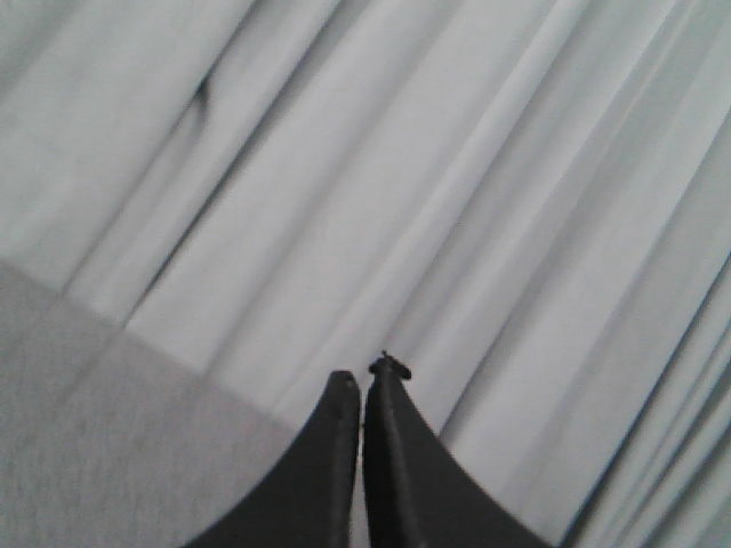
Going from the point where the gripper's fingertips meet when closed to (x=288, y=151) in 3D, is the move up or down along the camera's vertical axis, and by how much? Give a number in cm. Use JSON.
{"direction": "up", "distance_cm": 14.3}

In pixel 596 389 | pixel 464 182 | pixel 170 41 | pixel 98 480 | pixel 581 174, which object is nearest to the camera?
pixel 98 480

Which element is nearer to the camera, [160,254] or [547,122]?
[160,254]

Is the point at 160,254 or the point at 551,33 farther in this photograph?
the point at 551,33

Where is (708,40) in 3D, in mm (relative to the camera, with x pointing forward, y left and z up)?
(739, -446, 275)

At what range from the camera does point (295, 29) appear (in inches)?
24.08

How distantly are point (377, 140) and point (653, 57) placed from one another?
0.38 m

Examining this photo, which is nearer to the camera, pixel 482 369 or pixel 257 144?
pixel 257 144

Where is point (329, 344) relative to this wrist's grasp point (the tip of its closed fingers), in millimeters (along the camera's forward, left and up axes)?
(525, 41, -73)

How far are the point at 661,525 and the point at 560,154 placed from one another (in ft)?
1.82

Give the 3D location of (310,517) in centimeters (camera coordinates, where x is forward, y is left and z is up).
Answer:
(6.6, 0.7, -3.1)

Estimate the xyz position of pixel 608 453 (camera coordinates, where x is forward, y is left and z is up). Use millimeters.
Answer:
(765, -326, -273)

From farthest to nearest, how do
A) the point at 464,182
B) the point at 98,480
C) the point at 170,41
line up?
the point at 464,182 > the point at 170,41 > the point at 98,480

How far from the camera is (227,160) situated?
612 mm

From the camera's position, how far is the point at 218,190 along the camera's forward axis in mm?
625

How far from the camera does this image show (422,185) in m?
0.66

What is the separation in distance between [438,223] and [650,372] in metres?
0.38

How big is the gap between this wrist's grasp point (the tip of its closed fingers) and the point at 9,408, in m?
0.37

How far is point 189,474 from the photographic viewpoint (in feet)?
1.52

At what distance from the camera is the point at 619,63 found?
0.71 m

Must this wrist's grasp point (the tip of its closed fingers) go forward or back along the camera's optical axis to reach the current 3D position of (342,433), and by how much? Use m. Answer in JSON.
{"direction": "back", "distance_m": 0.030}

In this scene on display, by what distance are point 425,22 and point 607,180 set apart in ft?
1.01

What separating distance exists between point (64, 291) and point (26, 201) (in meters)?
0.10

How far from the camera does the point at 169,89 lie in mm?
586

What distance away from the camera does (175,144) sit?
610 millimetres

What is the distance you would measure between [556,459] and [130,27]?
73.3cm

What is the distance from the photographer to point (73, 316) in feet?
1.96
